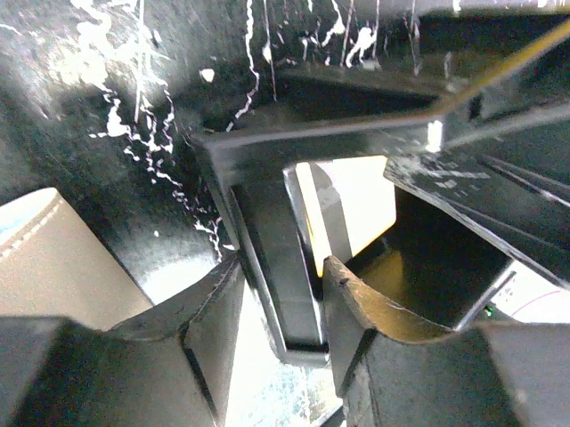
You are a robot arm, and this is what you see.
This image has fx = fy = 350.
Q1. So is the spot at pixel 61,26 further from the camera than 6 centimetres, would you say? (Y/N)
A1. Y.

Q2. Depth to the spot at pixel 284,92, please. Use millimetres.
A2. Around 147 millimetres.

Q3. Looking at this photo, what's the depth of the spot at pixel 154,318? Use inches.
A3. Maybe 3.1 inches.

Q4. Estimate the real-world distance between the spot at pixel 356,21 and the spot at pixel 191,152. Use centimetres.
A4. About 9.7 centimetres.

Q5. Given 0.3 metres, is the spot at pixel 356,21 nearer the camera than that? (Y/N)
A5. Y.

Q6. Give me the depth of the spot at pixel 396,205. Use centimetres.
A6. Its depth is about 19.5 centimetres.

